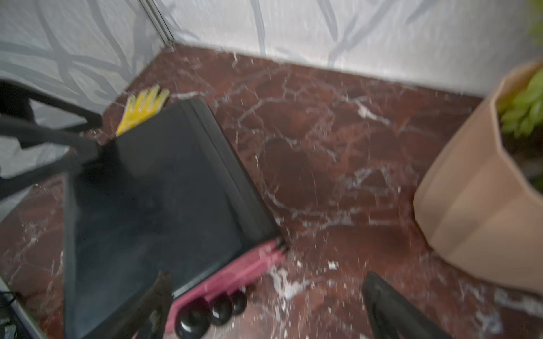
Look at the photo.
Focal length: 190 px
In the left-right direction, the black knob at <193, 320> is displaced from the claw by 5.9 cm left.
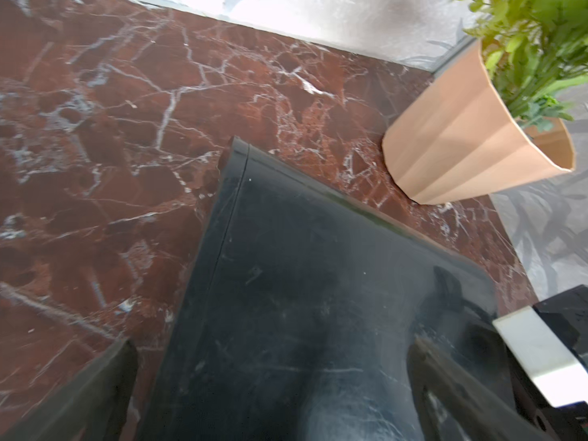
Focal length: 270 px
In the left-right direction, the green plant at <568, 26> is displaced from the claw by 31.1 cm right.
